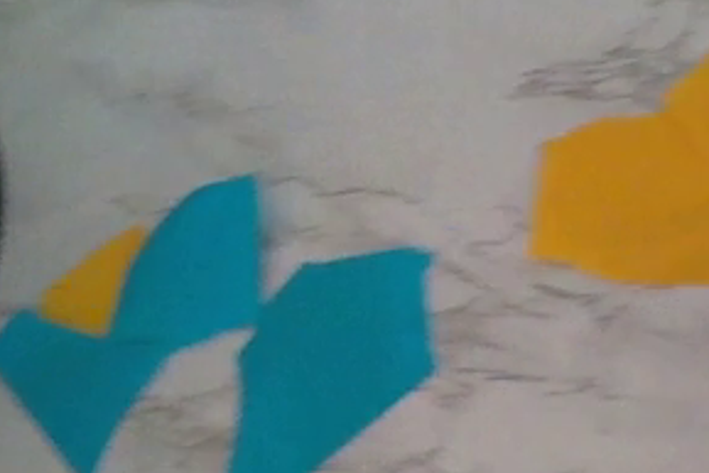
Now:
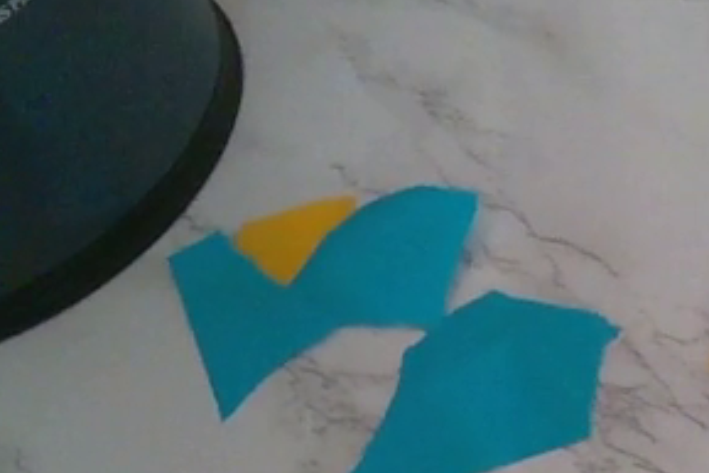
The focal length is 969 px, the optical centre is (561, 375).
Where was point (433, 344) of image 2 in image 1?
[262, 337]
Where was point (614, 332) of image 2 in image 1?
[429, 258]
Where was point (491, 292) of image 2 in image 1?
[303, 265]
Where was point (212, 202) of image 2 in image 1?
[6, 283]
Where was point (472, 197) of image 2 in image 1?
[253, 180]
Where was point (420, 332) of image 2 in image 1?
[247, 330]
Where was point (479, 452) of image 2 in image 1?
[337, 424]
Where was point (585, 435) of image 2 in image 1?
[432, 368]
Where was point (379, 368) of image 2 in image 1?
[218, 381]
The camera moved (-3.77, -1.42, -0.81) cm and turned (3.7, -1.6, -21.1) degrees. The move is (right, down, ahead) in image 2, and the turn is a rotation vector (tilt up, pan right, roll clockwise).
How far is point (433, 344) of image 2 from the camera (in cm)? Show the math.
In image 1: (262, 337)
Lens distortion: small
Corrected for the turn = (262, 337) rotated by (-3.7, 1.6, 21.1) degrees = (314, 299)
Parallax in x = 314 − 433 = -119 px
Pixels from centre = 314 − 561 = -247 px
Depth = (focal length × move right − pixels from centre × move ahead) / parallax = (969 × (-3.77) − (-247) × (-0.81)) / (-119) = (-3653.13 − 200.07) / (-119) = -3853.2 / (-119) = 32.4 cm
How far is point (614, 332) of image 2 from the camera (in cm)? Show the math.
In image 1: (429, 258)
Lens distortion: small
Corrected for the turn = (429, 258) rotated by (-3.7, 1.6, 21.1) degrees = (496, 286)
Parallax in x = 496 − 614 = -118 px
Pixels from centre = 496 − 561 = -65 px
Depth = (focal length × move right − pixels from centre × move ahead) / parallax = (969 × (-3.77) − (-65) × (-0.81)) / (-118) = (-3653.13 − 52.65) / (-118) = -3705.78 / (-118) = 31.4 cm
